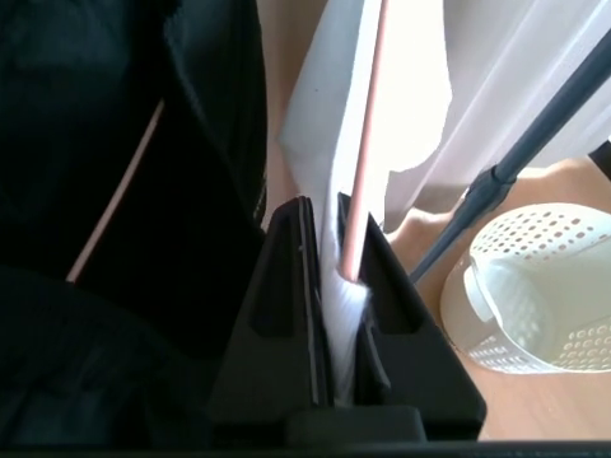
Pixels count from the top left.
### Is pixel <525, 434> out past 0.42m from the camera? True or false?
true

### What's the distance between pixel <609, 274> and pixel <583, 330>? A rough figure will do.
0.15m

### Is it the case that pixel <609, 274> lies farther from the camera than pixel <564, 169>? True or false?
false

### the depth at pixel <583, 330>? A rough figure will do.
1.01m

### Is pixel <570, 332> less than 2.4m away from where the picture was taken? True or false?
true

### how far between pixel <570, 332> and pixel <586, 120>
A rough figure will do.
0.55m

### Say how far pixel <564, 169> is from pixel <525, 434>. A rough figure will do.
0.81m

